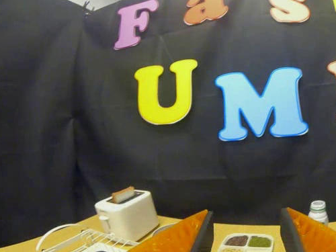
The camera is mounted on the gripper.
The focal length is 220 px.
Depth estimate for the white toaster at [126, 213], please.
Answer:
About 65.2 centimeters
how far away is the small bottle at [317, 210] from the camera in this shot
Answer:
About 38.6 centimeters
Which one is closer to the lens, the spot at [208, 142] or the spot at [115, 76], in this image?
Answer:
The spot at [208, 142]
